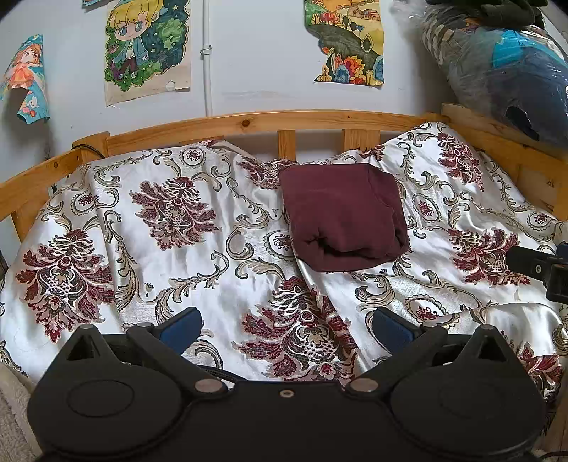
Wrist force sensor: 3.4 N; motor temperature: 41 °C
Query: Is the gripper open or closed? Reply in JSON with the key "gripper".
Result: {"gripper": "open"}
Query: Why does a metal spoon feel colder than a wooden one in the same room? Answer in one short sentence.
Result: Metal conducts heat away from your hand faster than wood does.
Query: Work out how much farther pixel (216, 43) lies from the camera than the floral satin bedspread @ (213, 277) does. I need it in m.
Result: 0.188 meters
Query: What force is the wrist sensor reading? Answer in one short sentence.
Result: The wrist force sensor reads 3.4 N.
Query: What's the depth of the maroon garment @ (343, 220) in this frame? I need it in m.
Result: 0.374 meters
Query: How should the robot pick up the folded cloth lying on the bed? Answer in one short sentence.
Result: Pinch a thick fold of the cloth gently and lift it slowly so it doesn't drag the bedspread along.
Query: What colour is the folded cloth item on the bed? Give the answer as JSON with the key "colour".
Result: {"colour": "maroon"}
